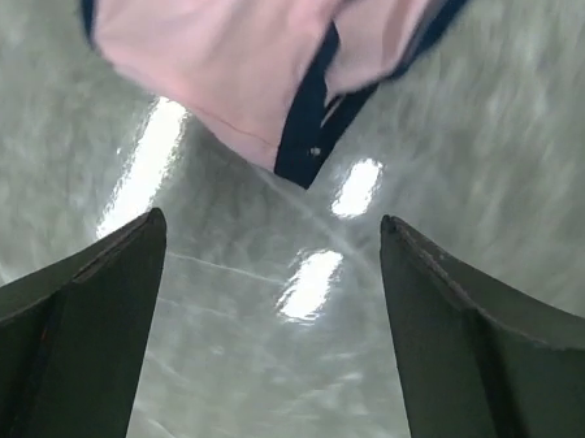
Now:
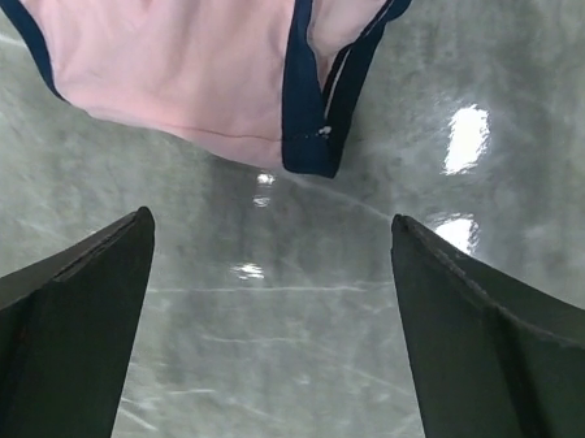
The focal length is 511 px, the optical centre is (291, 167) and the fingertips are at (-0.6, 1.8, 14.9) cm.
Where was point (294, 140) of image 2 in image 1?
[289, 151]
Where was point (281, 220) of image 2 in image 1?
[245, 210]
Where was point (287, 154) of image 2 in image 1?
[280, 160]
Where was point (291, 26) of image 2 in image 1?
[313, 61]
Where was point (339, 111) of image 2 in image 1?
[327, 139]
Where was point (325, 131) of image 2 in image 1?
[315, 152]
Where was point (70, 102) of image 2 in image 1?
[104, 53]
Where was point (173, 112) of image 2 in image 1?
[196, 94]
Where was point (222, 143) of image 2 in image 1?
[230, 134]
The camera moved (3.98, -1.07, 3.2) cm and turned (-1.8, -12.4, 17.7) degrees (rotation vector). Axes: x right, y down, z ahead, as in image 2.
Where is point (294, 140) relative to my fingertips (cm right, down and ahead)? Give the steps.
In image 1: (289, 151)
Lens distortion: small
Without the rotation = (289, 151) rotated by (1.8, 12.4, -17.7) degrees = (392, 119)
Disparity in x = 392 - 294 = 98 px
Pixels from centre = 392 - 291 = 101 px
Depth = (focal length * move right - pixels from centre * move ahead) / disparity = (511 * 3.98 - 101 * 3.2) / 98 = (2033.78 - 323.2) / 98 = 1710.58 / 98 = 17.5 cm
Right of the camera = (x - centre x) * depth / focal length = (294 - 291) * 17.5 / 511 = 0.1 cm
Down from the camera = (y - centre y) * depth / focal length = (140 - 167) * 17.5 / 511 = -0.9 cm
Offset = (right, down, depth) - fingertips = (0.1, -0.9, 17.5) - (-0.6, 1.8, 14.9) = (0.7, -2.7, 2.6) cm
Between the fingers? no
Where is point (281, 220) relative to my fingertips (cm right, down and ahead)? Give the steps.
In image 1: (245, 210)
Lens distortion: small
Without the rotation = (245, 210) rotated by (1.8, 12.4, -17.7) degrees = (367, 189)
Disparity in x = 367 - 281 = 86 px
Pixels from centre = 367 - 291 = 76 px
Depth = (focal length * move right - pixels from centre * move ahead) / disparity = (511 * 3.98 - 76 * 3.2) / 86 = (2033.78 - 243.2) / 86 = 1790.58 / 86 = 20.8 cm
Right of the camera = (x - centre x) * depth / focal length = (281 - 291) * 20.8 / 511 = -0.4 cm
Down from the camera = (y - centre y) * depth / focal length = (220 - 167) * 20.8 / 511 = 2.2 cm
Offset = (right, down, depth) - fingertips = (-0.4, 2.2, 20.8) - (-0.6, 1.8, 14.9) = (0.2, 0.4, 5.9) cm
Between the fingers? no
